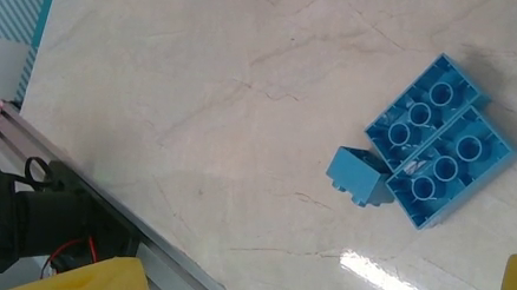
<question>Is it true that advancing the gripper 49cm would make its fingertips undershoot the ribbed aluminium rail at (169, 274)?</question>
<answer>no</answer>
<question>The ribbed aluminium rail at (169, 274) is the target. Does the small block at (359, 176) need to go farther from the camera or closer to it to reach it? Answer with one word.</question>
<answer>farther</answer>
<question>Look at the ribbed aluminium rail at (169, 274): is the small block at (359, 176) to its left or its right in the photo?</question>
<answer>right</answer>
